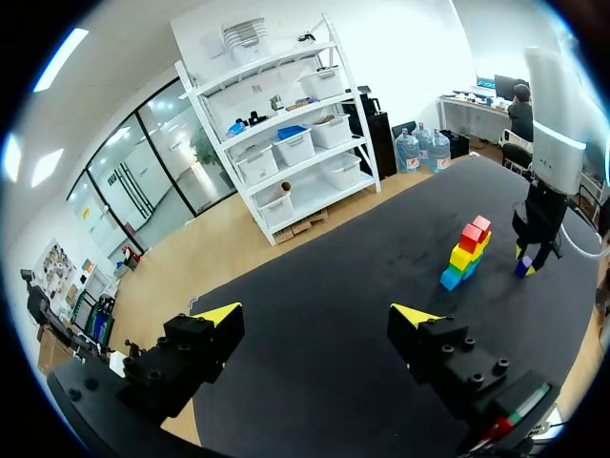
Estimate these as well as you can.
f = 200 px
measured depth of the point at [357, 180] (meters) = 1.694
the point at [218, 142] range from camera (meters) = 1.144
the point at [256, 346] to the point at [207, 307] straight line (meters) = 0.198
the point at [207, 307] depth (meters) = 0.443
